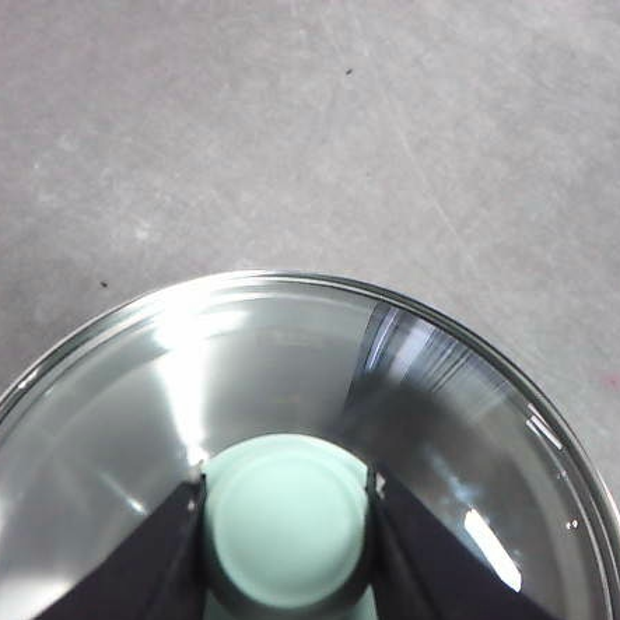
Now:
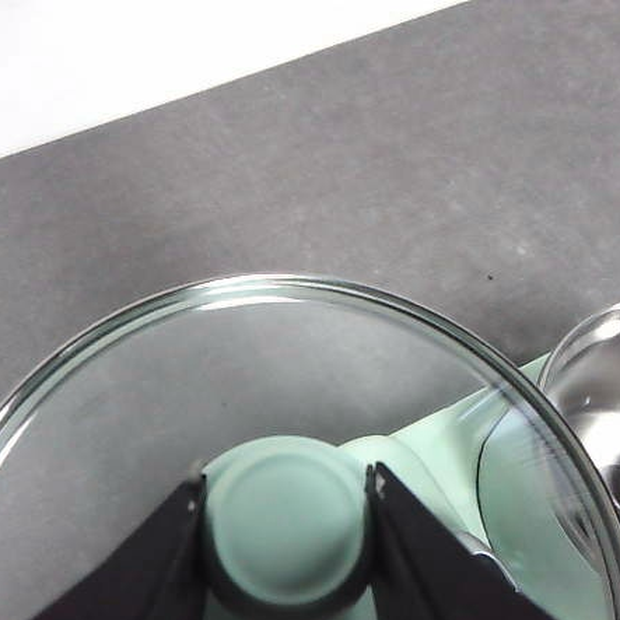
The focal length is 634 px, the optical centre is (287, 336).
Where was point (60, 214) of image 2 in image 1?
out of view
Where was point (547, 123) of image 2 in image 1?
[156, 55]
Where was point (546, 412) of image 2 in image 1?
moved
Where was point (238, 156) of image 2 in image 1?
out of view
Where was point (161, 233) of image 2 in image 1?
out of view
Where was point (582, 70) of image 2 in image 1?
out of view
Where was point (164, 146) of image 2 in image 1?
out of view
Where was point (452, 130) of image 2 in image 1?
[30, 94]
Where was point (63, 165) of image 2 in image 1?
out of view
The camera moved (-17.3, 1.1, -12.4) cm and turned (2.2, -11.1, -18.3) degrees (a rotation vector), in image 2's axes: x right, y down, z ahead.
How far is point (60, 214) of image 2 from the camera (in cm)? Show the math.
Same point in image 1: out of view, so can't triangulate
Depth ≈ 50.6 cm
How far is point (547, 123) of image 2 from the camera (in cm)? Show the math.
Same point in image 1: (156, 55)
Lens distortion: small
Without the rotation = (156, 55) rotated by (-2.2, 11.1, 18.3) degrees = (368, 78)
Shift in x = 368 - 547 = -179 px
Pixels from centre = 368 - 287 = 81 px
Depth = (focal length × move right - pixels from centre × move ahead) / shift = (634 × (-17.3) - 81 × (-12.4)) / (-179) = (-10968.2 - (-1004.4)) / (-179) = -9963.8 / (-179) = 55.7 cm
